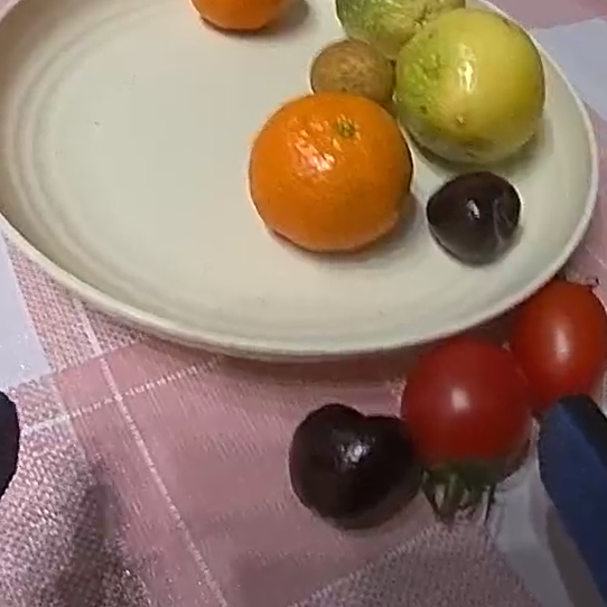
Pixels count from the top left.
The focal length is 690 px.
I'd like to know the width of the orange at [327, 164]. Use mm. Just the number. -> 42
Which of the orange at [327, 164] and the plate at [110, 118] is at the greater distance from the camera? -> plate
